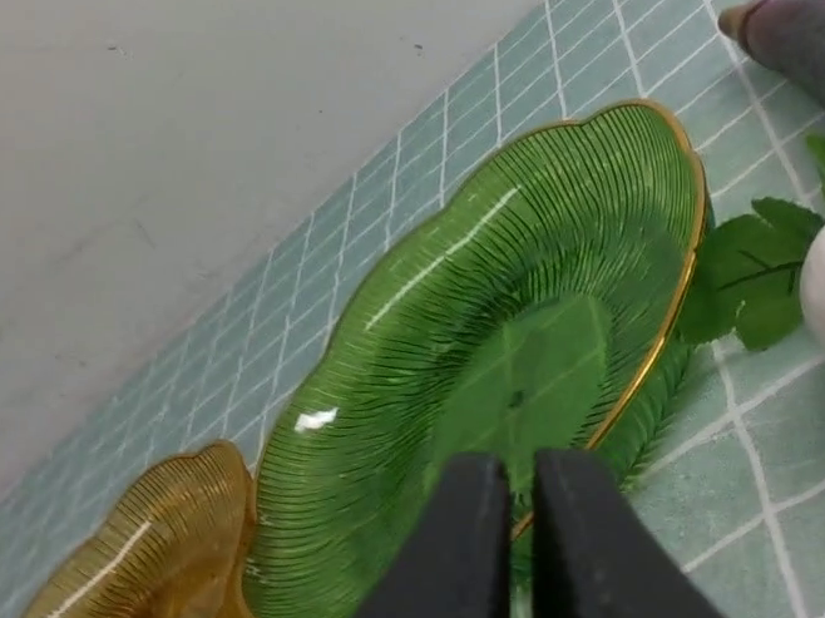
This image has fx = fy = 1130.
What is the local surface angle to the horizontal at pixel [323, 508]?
44 degrees
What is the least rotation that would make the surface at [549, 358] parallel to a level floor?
1 degree
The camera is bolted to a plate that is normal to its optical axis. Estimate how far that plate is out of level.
69 degrees
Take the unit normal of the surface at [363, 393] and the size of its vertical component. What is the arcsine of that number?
37 degrees
